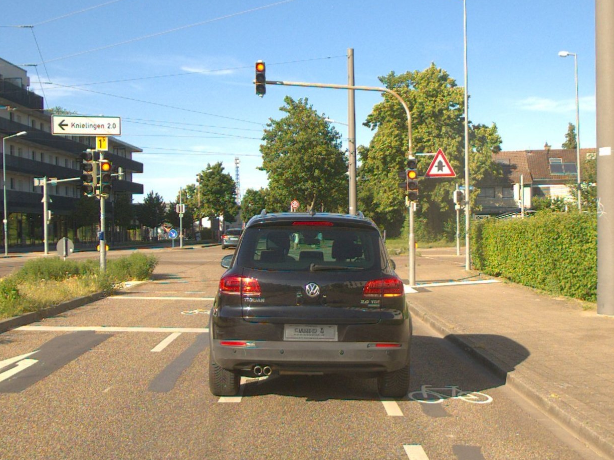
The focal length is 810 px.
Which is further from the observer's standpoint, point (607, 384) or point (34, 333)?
point (34, 333)

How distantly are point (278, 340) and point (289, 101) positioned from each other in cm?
6415

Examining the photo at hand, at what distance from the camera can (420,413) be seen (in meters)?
6.91

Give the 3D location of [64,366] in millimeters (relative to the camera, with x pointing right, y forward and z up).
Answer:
(-2676, 9034, -1437)

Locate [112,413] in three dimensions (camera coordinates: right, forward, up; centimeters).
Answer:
(-162, 680, -146)

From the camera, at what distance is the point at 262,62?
70.4ft

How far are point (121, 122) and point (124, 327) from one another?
10185 millimetres

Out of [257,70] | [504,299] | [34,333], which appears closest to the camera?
[34,333]

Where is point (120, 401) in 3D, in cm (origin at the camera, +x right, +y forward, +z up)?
(-164, 719, -145)

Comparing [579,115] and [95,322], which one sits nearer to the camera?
[95,322]

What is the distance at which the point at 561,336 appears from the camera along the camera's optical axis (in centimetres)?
1051

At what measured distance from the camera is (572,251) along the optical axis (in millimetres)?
15794

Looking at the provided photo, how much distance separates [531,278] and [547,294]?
6.19 feet

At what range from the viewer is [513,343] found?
10.2 metres

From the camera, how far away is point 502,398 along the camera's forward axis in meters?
7.51

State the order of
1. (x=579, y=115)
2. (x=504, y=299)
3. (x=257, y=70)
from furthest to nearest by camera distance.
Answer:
(x=579, y=115) → (x=257, y=70) → (x=504, y=299)

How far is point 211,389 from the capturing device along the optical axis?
7.76 meters

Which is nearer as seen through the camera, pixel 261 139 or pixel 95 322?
pixel 95 322

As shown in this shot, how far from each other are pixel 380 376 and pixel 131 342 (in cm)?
472

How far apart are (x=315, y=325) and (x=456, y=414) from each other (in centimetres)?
140

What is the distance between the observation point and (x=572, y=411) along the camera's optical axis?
6.45m

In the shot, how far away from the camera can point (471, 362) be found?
9.52m

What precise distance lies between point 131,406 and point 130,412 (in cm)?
15
